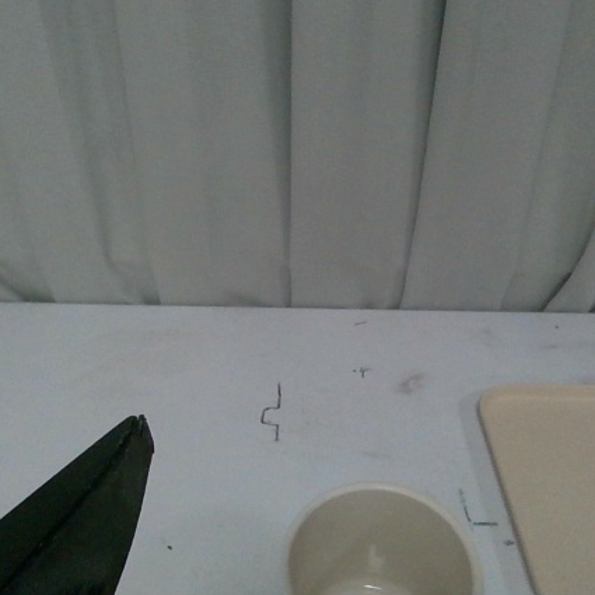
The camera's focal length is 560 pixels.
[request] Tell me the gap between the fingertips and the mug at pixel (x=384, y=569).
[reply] The fingertips are 27 centimeters from the mug at pixel (x=384, y=569).
